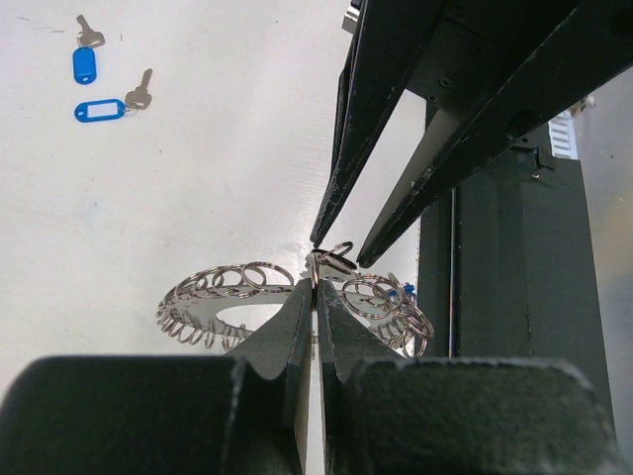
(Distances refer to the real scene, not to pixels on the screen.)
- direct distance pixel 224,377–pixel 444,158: 11.2 cm
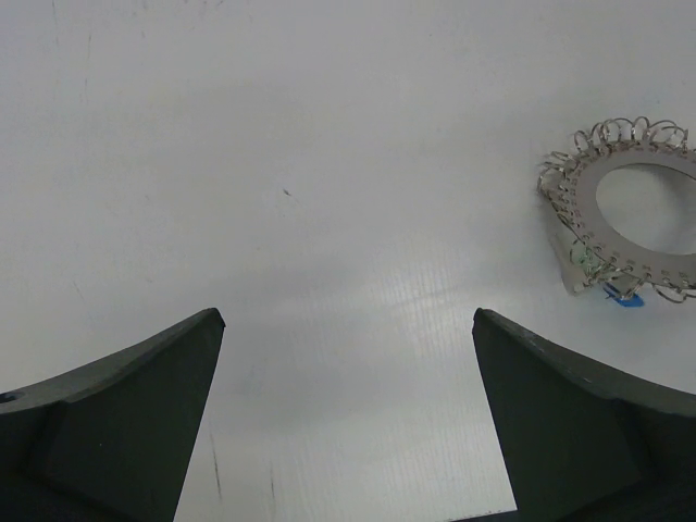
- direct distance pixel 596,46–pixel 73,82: 43.5 cm
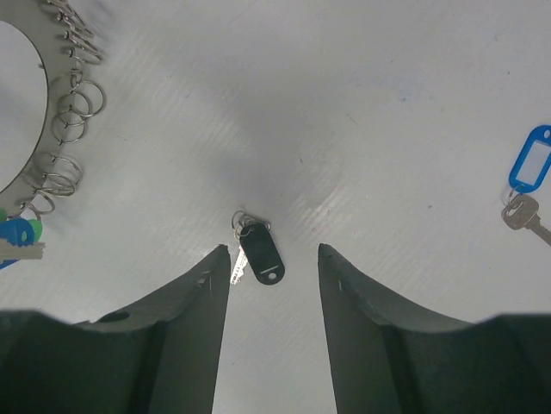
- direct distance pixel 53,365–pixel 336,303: 8.2 cm
